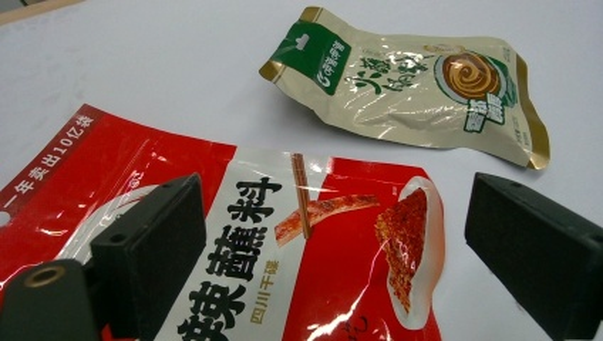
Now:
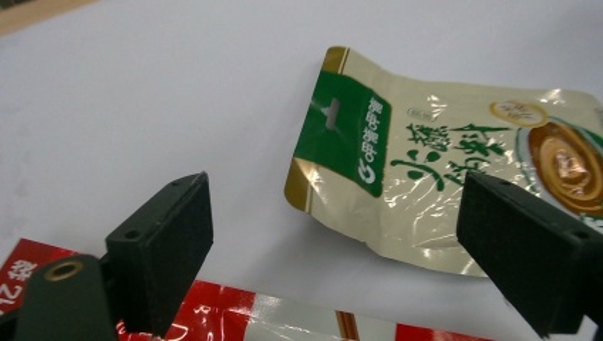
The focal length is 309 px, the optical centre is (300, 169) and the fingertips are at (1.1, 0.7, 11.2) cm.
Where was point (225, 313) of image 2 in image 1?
[213, 157]
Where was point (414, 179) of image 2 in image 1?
[359, 87]
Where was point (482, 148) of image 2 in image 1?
[412, 69]
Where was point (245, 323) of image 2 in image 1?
[227, 162]
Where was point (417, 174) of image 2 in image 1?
[362, 84]
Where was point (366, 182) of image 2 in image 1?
[323, 85]
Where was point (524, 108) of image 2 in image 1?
[448, 46]
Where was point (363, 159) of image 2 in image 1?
[322, 72]
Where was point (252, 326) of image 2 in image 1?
[232, 164]
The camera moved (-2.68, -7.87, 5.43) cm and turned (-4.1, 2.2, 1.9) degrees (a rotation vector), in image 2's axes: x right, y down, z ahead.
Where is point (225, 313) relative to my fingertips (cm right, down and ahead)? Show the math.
Same point in image 1: (213, 157)
Lens distortion: small
Corrected for the turn = (213, 157) rotated by (4.1, -2.2, -1.9) degrees = (199, 138)
Parallax in y = 138 - 313 = -175 px
Pixels from centre = 138 - 169 = -31 px
Depth = (focal length * move down - pixels from centre * move ahead) / parallax = (309 * (-7.87) - (-31) * 5.43) / (-175) = (-2431.83 - (-168.33)) / (-175) = -2263.5 / (-175) = 12.9 cm
Right of the camera = (x - centre x) * depth / focal length = (225 - 300) * 12.9 / 309 = -3.1 cm
Down from the camera = (y - centre y) * depth / focal length = (313 - 169) * 12.9 / 309 = 6.0 cm
Offset = (right, down, depth) - fingertips = (-3.1, 6.0, 12.9) - (1.1, 0.7, 11.2) = (-4.2, 5.3, 1.7) cm
If I closed now, would that point be between the fingertips? no
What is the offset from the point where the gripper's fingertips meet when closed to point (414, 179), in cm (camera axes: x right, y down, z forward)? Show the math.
Same point in image 1: (359, 87)
Lens distortion: small
Corrected for the turn = (359, 87) rotated by (4.1, -2.2, -1.9) degrees = (345, 62)
Parallax in y = 62 - 179 = -117 px
Pixels from centre = 62 - 169 = -107 px
Depth = (focal length * move down - pixels from centre * move ahead) / parallax = (309 * (-7.87) - (-107) * 5.43) / (-117) = (-2431.83 - (-581.01)) / (-117) = -1850.82 / (-117) = 15.8 cm
Right of the camera = (x - centre x) * depth / focal length = (414 - 300) * 15.8 / 309 = 5.8 cm
Down from the camera = (y - centre y) * depth / focal length = (179 - 169) * 15.8 / 309 = 0.5 cm
Offset = (right, down, depth) - fingertips = (5.8, 0.5, 15.8) - (1.1, 0.7, 11.2) = (4.7, -0.2, 4.6) cm
If I closed now, would that point be between the fingertips? no
